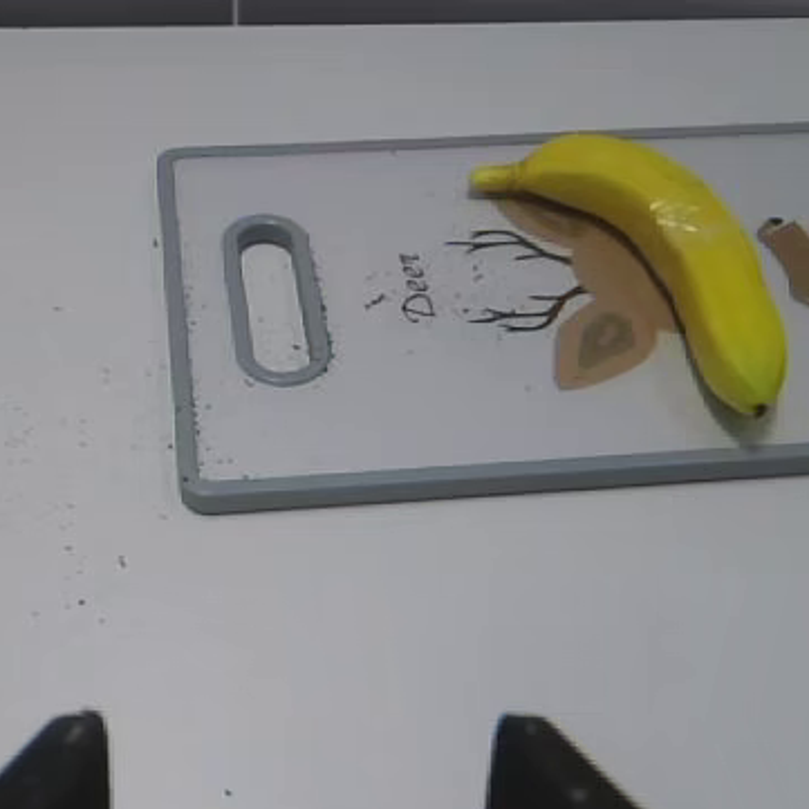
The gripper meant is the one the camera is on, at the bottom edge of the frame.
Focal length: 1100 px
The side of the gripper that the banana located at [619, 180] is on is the right.
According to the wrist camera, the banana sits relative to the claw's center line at 0.04 m up.
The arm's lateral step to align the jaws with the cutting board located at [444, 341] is 0.07 m to the right.
